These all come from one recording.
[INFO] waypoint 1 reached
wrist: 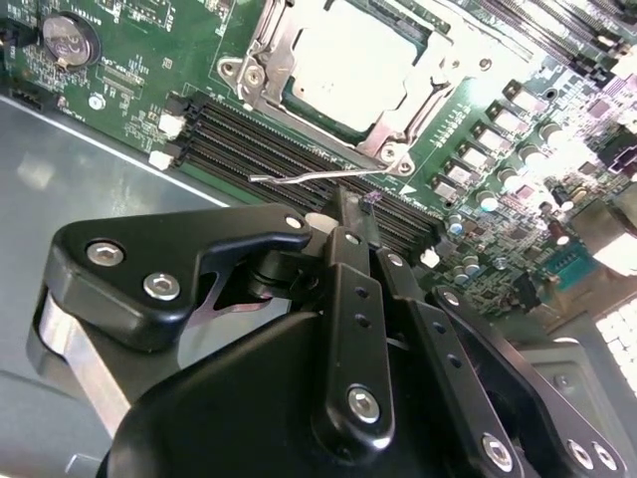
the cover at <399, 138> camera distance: 18 cm
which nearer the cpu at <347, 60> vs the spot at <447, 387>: the spot at <447, 387>
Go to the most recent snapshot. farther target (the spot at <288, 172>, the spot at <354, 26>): the spot at <288, 172>
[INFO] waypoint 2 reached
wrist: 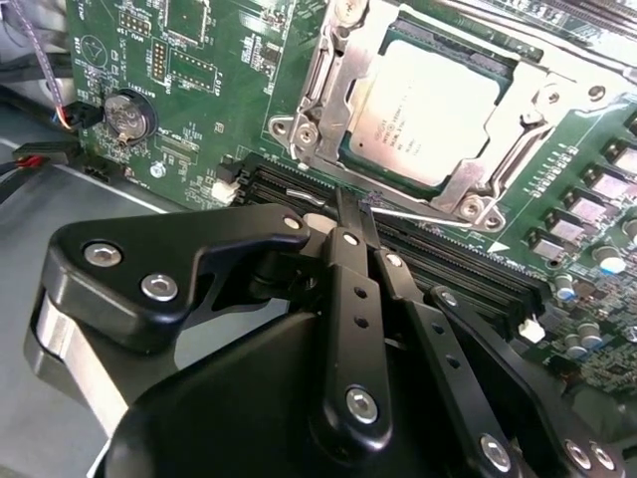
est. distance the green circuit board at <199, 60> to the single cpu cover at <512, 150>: 12 cm
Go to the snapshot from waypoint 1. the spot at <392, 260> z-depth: 12 cm
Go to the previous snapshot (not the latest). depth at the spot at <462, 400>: 7 cm
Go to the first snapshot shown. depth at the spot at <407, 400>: 8 cm
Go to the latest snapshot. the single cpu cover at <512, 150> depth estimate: 14 cm
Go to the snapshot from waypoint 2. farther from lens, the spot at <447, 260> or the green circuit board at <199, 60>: the spot at <447, 260>
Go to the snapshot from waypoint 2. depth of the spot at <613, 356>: 18 cm
